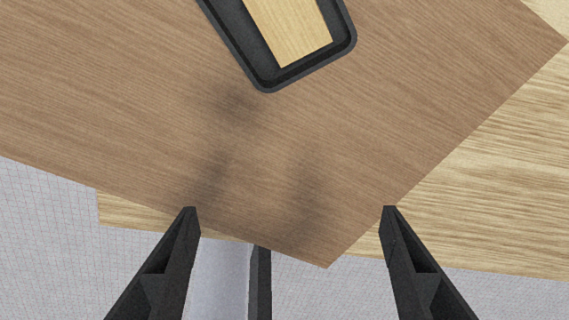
Query: Camera distance of the tray at pixel (x=259, y=52)? (in mm) Number only.
Result: 315
Query: Give me the direct distance from the tray at pixel (x=259, y=52) to the block at pixel (x=290, y=27). (in mm) Number only.
Result: 62
Query: Quick one: depth of the block at pixel (x=290, y=27)? (in mm) Number only.
Result: 258
Query: Which of the two, the spot at pixel (x=347, y=69) or the spot at pixel (x=547, y=305), is further from the camera?
Result: spot at pixel (x=547, y=305)
Query: Give me the range from the camera to the spot at pixel (x=467, y=228). (in mm) Number only.
Result: 475
Query: Which of these two is further from the camera: the spot at pixel (x=122, y=164), the spot at pixel (x=355, y=318)?
Result: spot at pixel (x=355, y=318)
